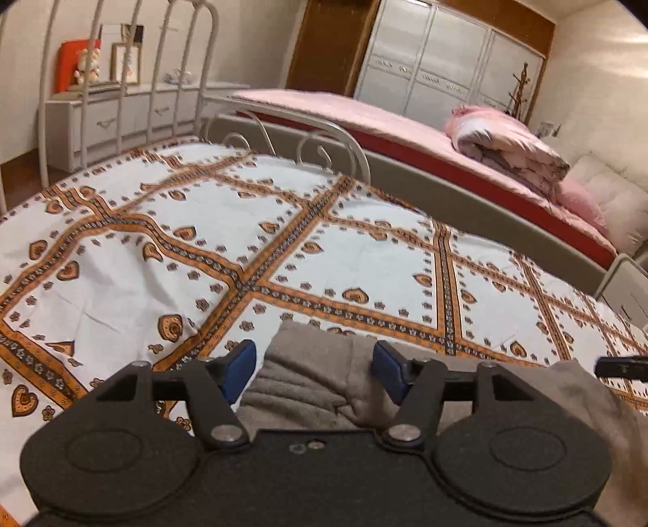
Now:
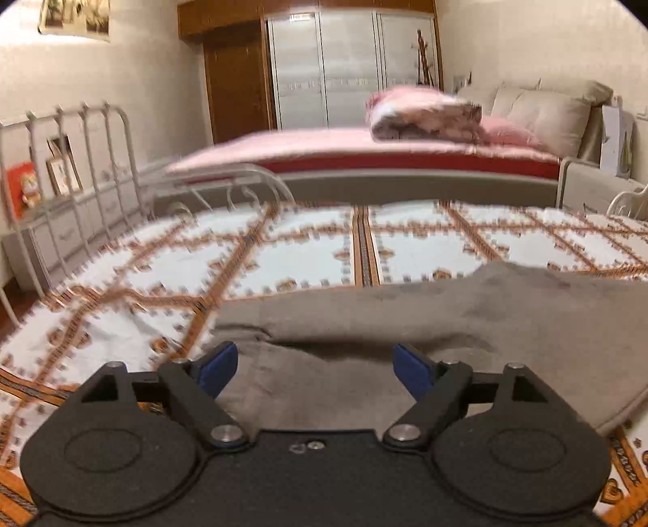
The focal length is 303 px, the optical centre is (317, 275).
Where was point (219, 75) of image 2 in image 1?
[316, 24]
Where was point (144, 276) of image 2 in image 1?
[174, 207]
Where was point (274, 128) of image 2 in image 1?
[350, 94]
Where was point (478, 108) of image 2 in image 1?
[566, 166]
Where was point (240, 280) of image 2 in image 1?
[296, 261]
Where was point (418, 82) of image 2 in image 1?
[506, 111]
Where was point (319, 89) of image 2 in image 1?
[408, 76]
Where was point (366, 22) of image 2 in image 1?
[479, 33]
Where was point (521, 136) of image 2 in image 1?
[592, 212]
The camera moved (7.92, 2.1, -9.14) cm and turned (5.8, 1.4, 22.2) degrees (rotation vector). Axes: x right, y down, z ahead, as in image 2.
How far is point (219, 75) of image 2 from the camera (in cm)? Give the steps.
Match in image 1: (316, 24)
Lens distortion: too large to triangulate
Estimated depth ~ 343.2 cm
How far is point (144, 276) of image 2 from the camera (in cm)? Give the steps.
Match in image 1: (174, 207)
Lens distortion: too large to triangulate
Estimated depth ~ 42.8 cm
